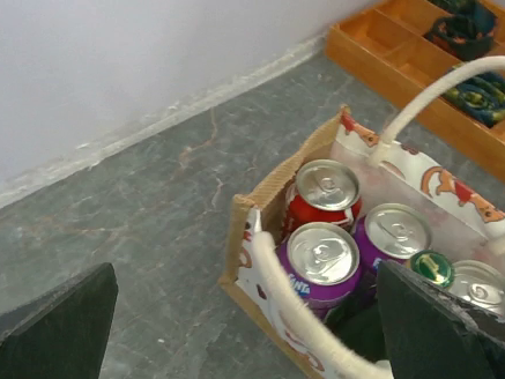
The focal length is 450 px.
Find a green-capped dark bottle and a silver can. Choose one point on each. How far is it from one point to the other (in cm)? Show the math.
Green-capped dark bottle: pixel (432, 268), depth ≈ 25.0 cm
Silver can: pixel (478, 288), depth ≈ 32.6 cm
Gap across the image ≈ 6.9 cm
Depth gap = 32.6 - 25.0 = 7.6 cm
Distance = sqrt(gap across the image^2 + depth gap^2) = sqrt(6.9^2 + 7.6^2) = 10.3 cm
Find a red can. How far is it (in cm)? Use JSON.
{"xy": [325, 187], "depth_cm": 37.3}
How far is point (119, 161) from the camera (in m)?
0.522
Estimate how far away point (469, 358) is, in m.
0.085
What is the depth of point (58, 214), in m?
0.476
